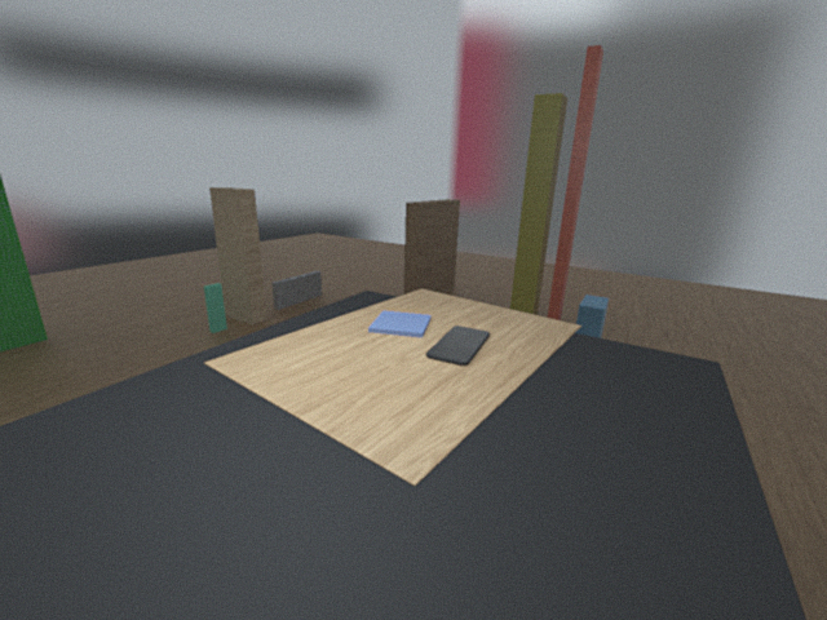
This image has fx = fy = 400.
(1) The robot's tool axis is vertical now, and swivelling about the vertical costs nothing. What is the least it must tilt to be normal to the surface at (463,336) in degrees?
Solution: 0 deg.
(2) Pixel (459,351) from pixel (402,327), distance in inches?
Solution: 5.6 inches.
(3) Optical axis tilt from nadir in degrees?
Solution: 71 deg.
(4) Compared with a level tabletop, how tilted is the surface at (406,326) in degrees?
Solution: 2 deg.
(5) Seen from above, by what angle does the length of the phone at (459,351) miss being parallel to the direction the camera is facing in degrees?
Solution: 24 deg.
